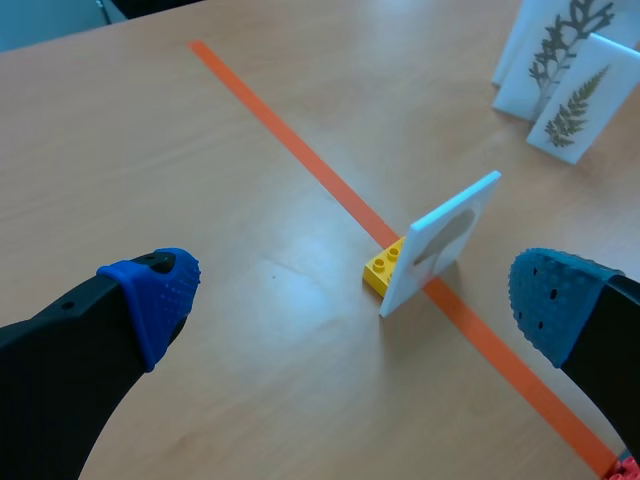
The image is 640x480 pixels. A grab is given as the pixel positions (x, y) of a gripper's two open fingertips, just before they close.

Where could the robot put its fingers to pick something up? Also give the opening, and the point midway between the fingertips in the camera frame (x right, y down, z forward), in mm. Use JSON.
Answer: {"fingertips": [[422, 209], [471, 247]], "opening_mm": 41, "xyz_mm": [81, -13, 259]}

